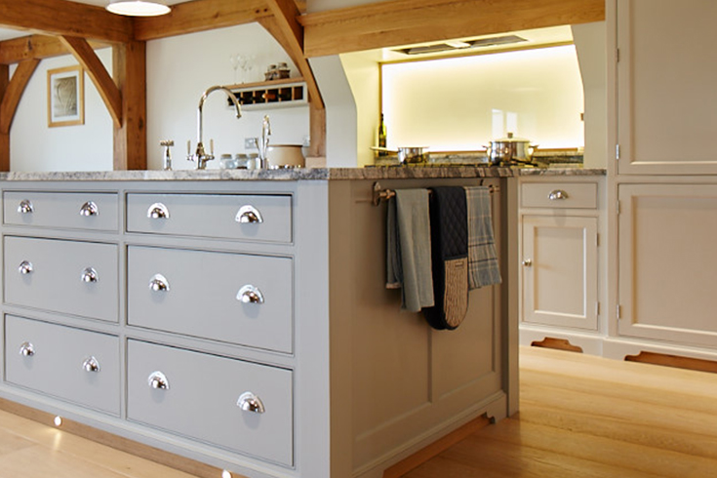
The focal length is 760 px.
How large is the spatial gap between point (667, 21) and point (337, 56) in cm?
243

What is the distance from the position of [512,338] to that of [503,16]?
7.99ft

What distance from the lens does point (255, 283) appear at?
2069 mm

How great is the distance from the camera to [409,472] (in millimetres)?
2319

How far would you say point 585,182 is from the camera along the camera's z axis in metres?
3.90

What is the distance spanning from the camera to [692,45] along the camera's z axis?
11.8 feet

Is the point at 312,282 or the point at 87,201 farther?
the point at 87,201

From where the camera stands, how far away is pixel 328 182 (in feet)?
6.25

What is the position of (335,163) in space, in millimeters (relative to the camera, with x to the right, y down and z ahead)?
(-183, -577, 5765)

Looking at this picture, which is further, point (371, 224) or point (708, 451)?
point (708, 451)

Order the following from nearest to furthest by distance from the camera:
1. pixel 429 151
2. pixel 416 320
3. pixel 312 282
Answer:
pixel 312 282
pixel 416 320
pixel 429 151

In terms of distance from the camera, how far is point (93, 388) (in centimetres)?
248

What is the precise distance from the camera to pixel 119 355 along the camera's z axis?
2399 mm

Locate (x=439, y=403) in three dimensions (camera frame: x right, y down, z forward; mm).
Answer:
(254, 524, 2481)

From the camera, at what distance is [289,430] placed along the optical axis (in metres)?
2.01

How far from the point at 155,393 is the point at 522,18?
3.25m

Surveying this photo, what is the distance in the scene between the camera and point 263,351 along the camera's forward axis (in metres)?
2.06

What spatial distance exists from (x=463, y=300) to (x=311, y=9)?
371 cm

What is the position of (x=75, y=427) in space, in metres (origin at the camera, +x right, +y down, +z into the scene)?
(-0.98, 0.65, 2.56)

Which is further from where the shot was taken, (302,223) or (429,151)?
(429,151)

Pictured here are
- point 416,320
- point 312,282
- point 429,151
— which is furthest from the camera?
point 429,151

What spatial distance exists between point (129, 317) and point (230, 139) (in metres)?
4.52

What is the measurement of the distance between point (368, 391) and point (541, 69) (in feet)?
11.6
